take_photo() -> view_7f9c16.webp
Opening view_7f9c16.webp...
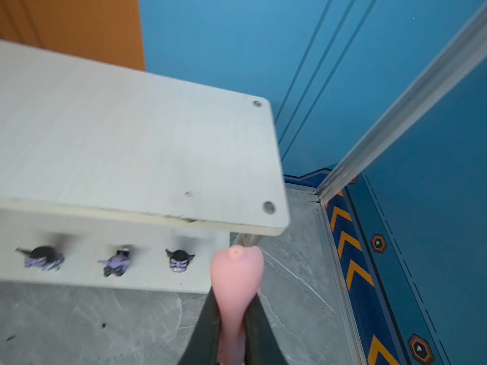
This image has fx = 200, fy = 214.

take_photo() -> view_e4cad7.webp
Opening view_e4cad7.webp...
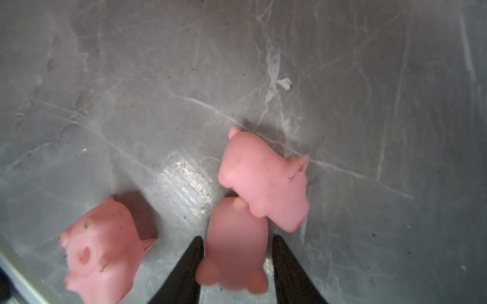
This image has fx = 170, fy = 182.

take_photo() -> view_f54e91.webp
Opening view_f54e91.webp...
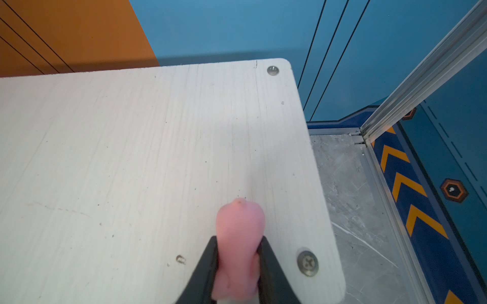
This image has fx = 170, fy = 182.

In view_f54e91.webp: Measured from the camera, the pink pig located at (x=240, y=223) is 87 millimeters away.
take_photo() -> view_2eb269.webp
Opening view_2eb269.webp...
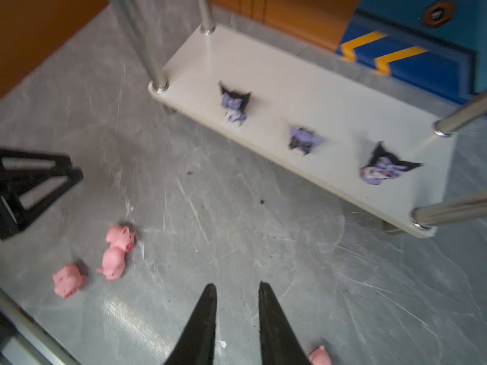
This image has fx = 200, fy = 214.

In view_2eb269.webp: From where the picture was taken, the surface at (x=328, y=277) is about 332 millimeters away.
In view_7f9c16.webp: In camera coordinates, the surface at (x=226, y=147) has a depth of 232 millimeters.
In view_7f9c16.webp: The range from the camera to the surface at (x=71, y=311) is 380 millimeters.
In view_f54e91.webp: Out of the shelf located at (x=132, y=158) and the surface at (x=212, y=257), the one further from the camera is the shelf located at (x=132, y=158).
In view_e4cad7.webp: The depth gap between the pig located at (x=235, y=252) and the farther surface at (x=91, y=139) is 31 millimeters.
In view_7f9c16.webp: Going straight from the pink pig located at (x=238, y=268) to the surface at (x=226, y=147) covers 162 millimeters.
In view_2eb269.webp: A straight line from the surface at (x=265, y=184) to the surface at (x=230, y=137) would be 103 millimeters long.
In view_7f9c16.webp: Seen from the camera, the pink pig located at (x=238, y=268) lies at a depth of 87 millimeters.
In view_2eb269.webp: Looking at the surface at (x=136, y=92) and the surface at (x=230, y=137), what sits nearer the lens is the surface at (x=230, y=137).
